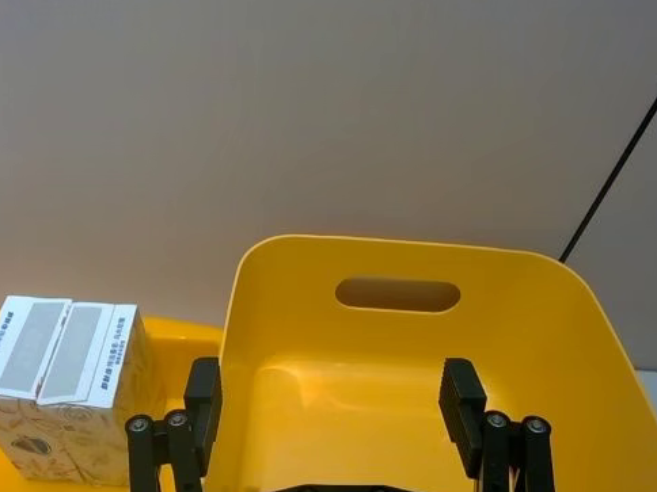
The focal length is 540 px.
1. Do you have the tall yellow tub in sight? Format: JSON
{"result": true}
2. Give the depth of point x=405, y=469 relative to the camera. Answer in mm. Format: JSON
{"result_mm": 338}
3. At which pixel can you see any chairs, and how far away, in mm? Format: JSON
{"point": null, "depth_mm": null}
